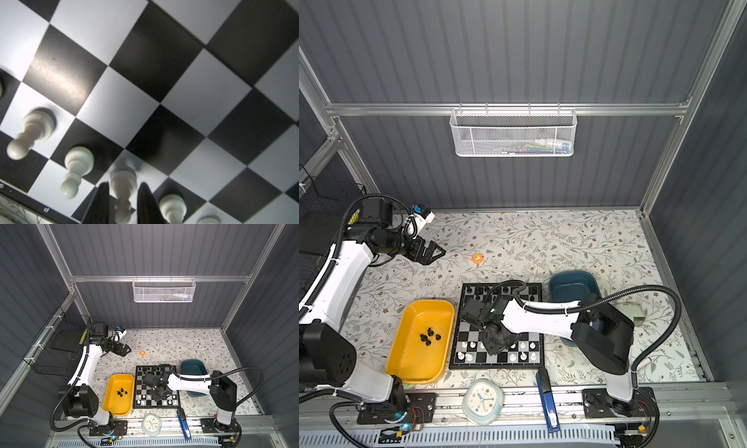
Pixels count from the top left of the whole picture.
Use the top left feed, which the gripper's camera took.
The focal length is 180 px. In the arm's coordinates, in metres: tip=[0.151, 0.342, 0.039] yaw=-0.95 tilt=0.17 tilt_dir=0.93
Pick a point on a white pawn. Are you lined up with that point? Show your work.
White pawn: pixel (122, 192)
Going straight down, the gripper lands at: (122, 192)
Error right in the picture ≈ -0.001 m
Error up in the picture ≈ 0.001 m
Picture right, in the arm's axes = (cos(yaw), sin(yaw)) = (cos(-0.95), sin(-0.95)) = (0.582, -0.813)
Picture up, in the arm's axes = (-sin(yaw), cos(yaw)) = (0.813, 0.582)
Move = error right × picture right + error up × picture up = -0.001 × (0.582, -0.813) + 0.001 × (0.813, 0.582) = (0.000, 0.001) m
New position = tip + move = (0.151, 0.342) + (0.000, 0.001) = (0.151, 0.343) m
Distance to move = √(0.000² + 0.001²) = 0.001 m
Lined up (within 0.02 m)? 0.001 < 0.02, so yes
